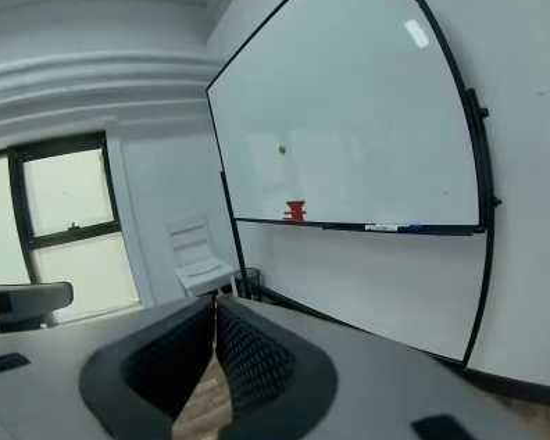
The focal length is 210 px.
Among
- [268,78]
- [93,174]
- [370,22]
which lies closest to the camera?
[370,22]

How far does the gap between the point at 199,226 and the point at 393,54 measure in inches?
68.72

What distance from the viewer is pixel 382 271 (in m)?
1.038

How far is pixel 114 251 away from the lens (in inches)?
61.21

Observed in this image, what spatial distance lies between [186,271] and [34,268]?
142.1 centimetres

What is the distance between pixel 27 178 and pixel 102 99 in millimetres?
1025

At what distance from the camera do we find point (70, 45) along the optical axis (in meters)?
0.821

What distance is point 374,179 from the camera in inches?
25.53

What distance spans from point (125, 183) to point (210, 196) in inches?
29.89

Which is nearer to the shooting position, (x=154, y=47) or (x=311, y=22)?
(x=311, y=22)

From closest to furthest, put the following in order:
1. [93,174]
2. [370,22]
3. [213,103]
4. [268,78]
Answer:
[370,22] < [268,78] < [213,103] < [93,174]

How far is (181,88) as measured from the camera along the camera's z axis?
1.537 m

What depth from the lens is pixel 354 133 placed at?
0.648 meters

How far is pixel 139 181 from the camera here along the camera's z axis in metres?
1.442

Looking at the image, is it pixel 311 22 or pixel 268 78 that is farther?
pixel 268 78

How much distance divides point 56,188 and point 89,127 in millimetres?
648

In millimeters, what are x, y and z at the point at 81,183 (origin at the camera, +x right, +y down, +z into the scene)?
(-1683, -276, 1326)

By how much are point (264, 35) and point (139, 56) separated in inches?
35.29

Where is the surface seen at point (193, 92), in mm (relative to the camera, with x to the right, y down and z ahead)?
(-731, -1230, 1676)

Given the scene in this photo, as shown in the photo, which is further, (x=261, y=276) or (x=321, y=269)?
(x=261, y=276)

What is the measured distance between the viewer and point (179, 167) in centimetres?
165.6

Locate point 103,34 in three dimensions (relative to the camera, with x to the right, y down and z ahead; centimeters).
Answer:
(-139.6, -162.6, 98.5)

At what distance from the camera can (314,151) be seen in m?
0.779
